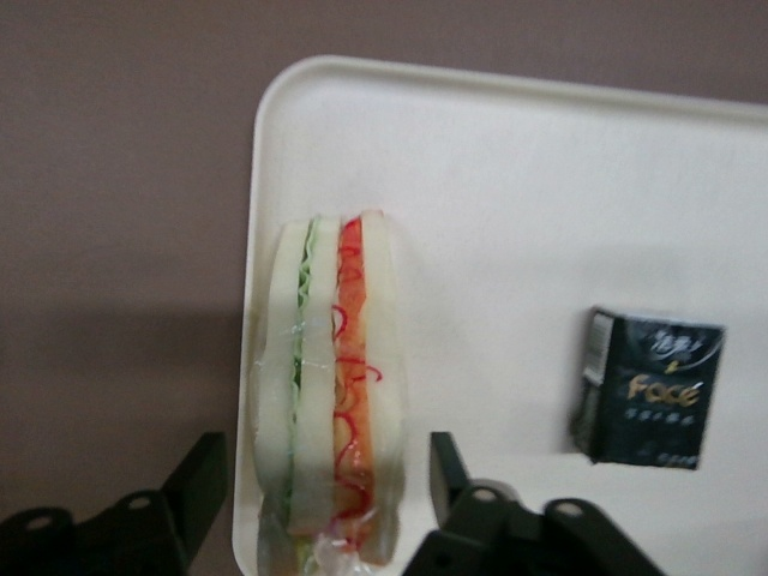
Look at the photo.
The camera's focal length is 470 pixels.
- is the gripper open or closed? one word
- open
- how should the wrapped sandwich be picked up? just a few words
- gently, without squeezing it
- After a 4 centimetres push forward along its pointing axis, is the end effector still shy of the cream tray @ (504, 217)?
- yes
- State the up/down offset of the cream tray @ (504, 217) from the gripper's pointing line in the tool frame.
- It's 7.8 centimetres up.
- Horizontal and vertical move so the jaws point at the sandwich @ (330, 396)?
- 0.7 centimetres left and 1.9 centimetres up should do it.
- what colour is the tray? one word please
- white
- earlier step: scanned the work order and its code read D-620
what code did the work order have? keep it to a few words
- it was D-620
